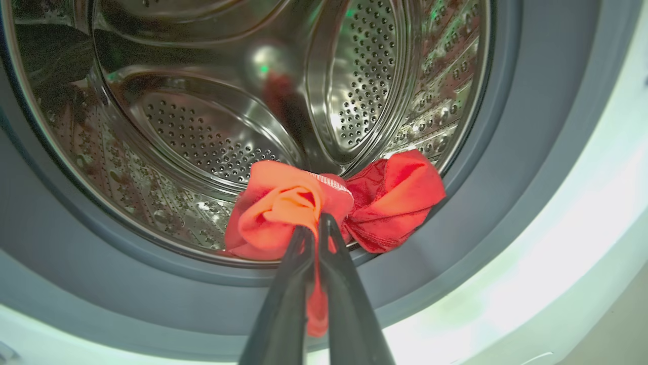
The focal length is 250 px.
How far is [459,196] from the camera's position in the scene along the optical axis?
0.182m

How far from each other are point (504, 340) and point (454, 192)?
0.111 meters

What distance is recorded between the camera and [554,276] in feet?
0.490

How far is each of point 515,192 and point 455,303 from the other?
0.263 feet

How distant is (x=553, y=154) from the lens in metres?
0.125

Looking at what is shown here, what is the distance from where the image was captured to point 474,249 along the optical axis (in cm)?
15.9

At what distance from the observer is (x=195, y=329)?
0.483 feet

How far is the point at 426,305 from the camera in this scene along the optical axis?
0.524 ft

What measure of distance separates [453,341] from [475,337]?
0.017 m

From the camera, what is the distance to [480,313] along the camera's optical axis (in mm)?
160

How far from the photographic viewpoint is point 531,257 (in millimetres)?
145

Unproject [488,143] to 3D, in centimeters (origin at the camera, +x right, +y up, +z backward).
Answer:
(11.7, 2.4, -17.1)

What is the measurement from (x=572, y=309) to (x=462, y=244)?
0.084m

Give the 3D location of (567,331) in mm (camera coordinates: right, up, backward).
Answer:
(167, -106, -158)

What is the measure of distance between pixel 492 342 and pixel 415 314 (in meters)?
0.065

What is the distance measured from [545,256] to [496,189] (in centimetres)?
4.8

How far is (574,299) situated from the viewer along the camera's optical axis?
153mm

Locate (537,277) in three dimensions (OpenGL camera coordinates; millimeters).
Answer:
(135, -63, -150)
